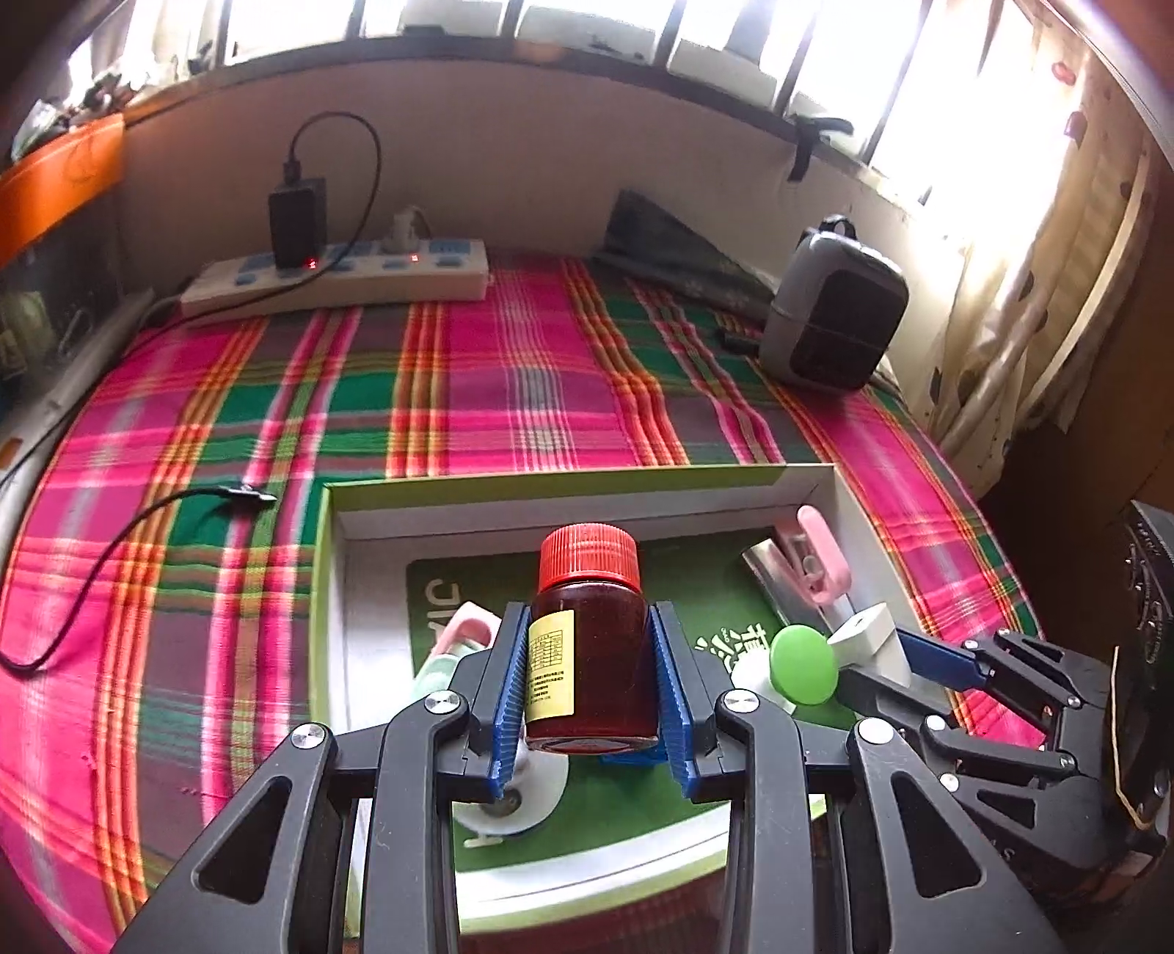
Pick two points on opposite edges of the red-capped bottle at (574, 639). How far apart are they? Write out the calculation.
Actual size ≈ 2.9 cm
Edges: (529, 639), (650, 639)
Apparent size = 650 − 529 = 121 px
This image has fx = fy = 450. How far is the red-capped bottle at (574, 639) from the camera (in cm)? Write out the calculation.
Distance from the camera = focal length × actual size ÷ apparent size = 450 × 2.9 ÷ 121 = 10.8 cm
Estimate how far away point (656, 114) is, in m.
0.302
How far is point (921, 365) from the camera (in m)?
0.478
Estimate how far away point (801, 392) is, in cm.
34.3
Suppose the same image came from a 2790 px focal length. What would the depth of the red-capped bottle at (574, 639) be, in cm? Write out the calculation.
Distance from the camera = focal length × actual size ÷ apparent size = 2790 × 2.9 ÷ 121 = 66.9 cm
